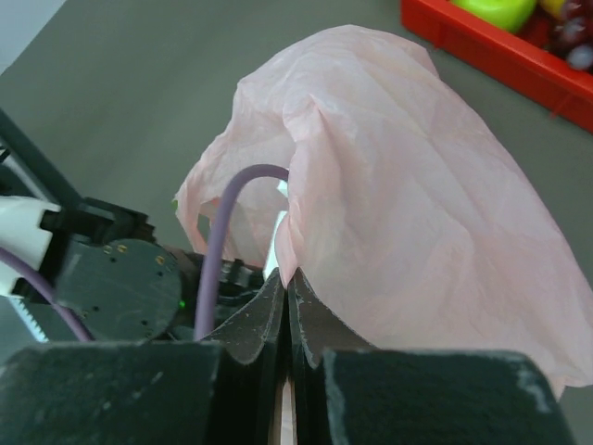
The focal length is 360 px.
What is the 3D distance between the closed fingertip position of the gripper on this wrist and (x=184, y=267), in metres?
0.080

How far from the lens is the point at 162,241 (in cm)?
45.8

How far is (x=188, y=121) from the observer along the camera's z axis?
485 mm

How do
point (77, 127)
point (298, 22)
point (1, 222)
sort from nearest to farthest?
1. point (1, 222)
2. point (298, 22)
3. point (77, 127)

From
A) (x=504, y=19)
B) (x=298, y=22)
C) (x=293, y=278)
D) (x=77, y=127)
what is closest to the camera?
(x=293, y=278)

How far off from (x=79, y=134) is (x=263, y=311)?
0.550 meters

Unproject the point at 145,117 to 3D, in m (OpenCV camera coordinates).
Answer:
(-0.210, -0.151, 0.503)

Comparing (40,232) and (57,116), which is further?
(57,116)

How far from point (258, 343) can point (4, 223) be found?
0.742 feet

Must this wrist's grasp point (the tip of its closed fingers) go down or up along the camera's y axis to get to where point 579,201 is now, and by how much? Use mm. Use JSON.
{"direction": "up", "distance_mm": 44}

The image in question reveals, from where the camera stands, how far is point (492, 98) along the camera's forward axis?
1.302 feet

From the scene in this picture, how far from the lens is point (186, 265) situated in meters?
0.209

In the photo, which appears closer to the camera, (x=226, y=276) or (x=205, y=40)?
(x=226, y=276)

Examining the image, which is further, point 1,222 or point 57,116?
point 57,116

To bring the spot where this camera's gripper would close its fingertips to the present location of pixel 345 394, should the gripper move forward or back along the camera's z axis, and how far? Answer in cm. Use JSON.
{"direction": "back", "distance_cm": 11.8}

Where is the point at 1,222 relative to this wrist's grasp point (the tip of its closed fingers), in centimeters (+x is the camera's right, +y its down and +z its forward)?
(-17.7, -2.2, 7.1)

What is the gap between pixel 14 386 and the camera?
31mm

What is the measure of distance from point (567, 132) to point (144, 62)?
0.544 meters

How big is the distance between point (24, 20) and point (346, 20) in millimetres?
570

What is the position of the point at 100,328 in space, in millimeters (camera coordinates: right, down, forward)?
(-102, 54, 187)

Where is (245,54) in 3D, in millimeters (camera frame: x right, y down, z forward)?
(-69, -230, 485)

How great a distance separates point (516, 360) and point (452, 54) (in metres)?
0.463

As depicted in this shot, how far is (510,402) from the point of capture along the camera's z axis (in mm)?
31

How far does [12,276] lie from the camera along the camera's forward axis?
0.223m

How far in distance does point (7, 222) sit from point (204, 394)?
257 mm

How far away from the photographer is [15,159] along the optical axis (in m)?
0.545

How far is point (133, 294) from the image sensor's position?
0.189 m
